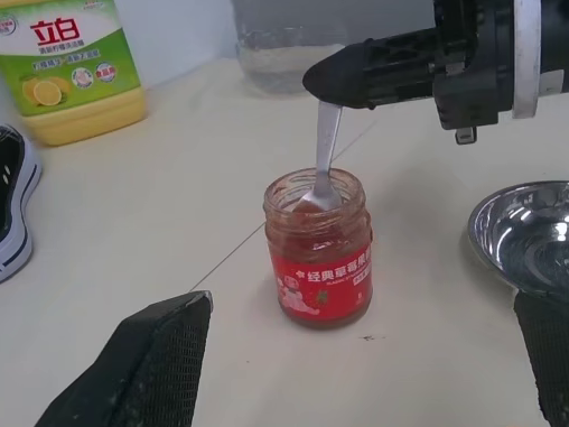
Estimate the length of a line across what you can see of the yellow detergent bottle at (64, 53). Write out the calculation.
True size ~ 13.6 cm
Edge pixels: (3, 74), (123, 34)
Apparent size = sqrt((123 - 3)**2 + (74 - 34)**2) = 126 px
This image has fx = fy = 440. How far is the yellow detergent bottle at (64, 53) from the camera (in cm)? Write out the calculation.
Distance = focal length * true size / apparent size = 440 * 13.6 / 126 = 47.5 cm
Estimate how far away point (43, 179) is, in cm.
46.0
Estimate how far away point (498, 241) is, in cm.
29.5
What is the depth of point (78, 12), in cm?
47.8
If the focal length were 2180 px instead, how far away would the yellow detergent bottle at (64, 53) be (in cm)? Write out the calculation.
Distance = focal length * true size / apparent size = 2180 * 13.6 / 126 = 235.3 cm
